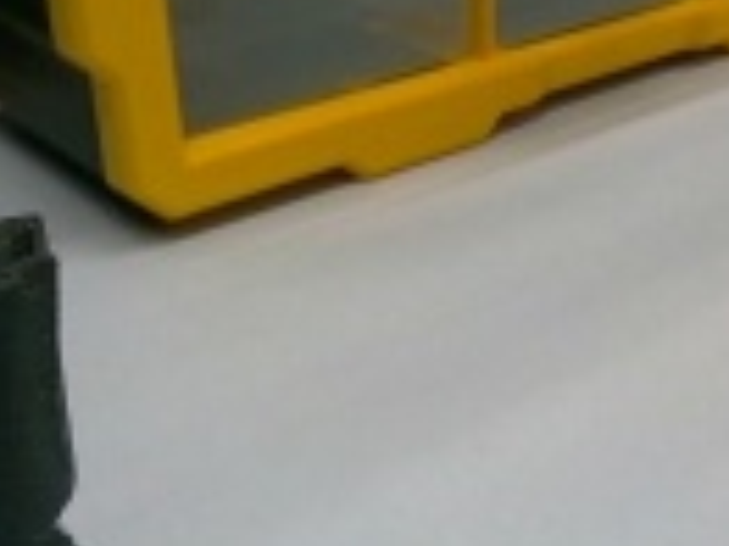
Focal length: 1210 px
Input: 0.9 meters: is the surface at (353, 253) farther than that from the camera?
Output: no
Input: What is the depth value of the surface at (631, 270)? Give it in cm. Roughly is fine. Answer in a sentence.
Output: In camera coordinates, the surface at (631, 270) has a depth of 33 centimeters.
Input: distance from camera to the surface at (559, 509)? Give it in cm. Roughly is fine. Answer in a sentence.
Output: The surface at (559, 509) has a depth from the camera of 24 centimeters.
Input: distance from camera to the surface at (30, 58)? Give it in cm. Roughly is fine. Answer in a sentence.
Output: From where the picture was taken, the surface at (30, 58) is about 37 centimeters away.
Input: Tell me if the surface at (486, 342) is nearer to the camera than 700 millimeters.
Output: yes
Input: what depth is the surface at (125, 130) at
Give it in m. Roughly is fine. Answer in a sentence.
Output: In camera coordinates, the surface at (125, 130) has a depth of 0.34 meters.
